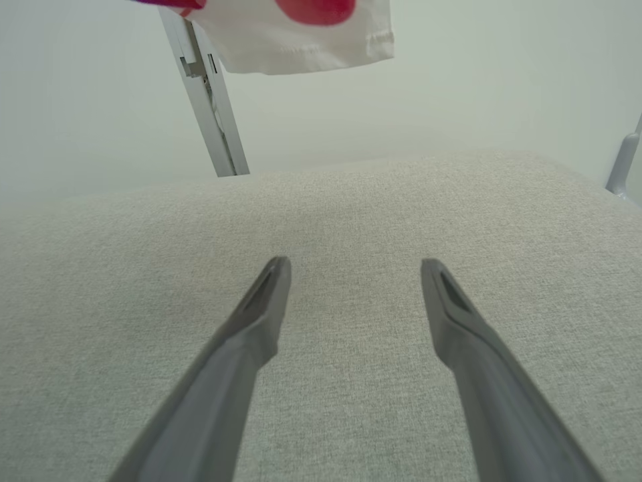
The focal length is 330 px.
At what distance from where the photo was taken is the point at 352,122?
723 mm

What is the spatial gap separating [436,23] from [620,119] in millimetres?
509

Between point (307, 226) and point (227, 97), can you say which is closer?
point (307, 226)

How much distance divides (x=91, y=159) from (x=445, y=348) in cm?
89.6

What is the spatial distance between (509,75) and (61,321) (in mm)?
829

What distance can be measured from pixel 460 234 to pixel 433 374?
0.459 ft

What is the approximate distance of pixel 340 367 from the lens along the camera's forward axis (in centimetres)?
20.1

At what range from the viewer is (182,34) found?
0.630 m

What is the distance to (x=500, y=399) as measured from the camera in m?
0.061

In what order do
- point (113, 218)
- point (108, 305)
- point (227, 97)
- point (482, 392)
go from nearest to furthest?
point (482, 392) → point (108, 305) → point (113, 218) → point (227, 97)

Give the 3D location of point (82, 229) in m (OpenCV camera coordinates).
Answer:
(-0.263, -0.013, 0.380)

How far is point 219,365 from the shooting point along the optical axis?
72 millimetres

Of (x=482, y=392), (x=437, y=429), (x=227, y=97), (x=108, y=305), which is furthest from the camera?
(x=227, y=97)

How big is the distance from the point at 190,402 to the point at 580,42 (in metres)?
0.907

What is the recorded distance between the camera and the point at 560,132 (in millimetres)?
736

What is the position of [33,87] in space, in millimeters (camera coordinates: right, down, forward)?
(-575, -308, 676)

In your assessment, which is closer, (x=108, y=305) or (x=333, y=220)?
(x=108, y=305)

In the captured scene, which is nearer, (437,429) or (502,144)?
(437,429)

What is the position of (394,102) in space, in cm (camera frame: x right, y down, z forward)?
(15.7, -29.5, 70.0)

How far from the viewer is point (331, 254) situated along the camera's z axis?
0.282 meters

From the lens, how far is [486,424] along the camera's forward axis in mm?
61

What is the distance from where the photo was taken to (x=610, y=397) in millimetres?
162

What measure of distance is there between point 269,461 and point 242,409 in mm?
122
